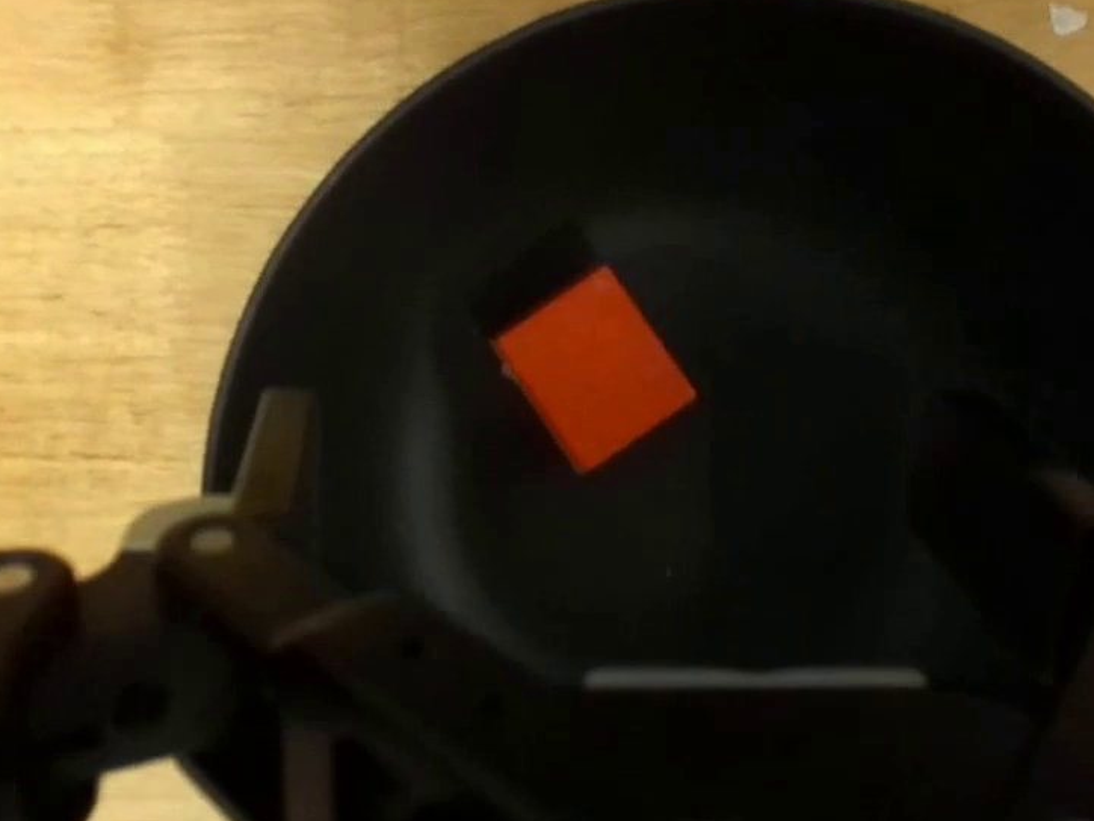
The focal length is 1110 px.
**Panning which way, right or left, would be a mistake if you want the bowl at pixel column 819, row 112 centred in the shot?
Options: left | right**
left

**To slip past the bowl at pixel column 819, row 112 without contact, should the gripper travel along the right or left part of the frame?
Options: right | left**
left

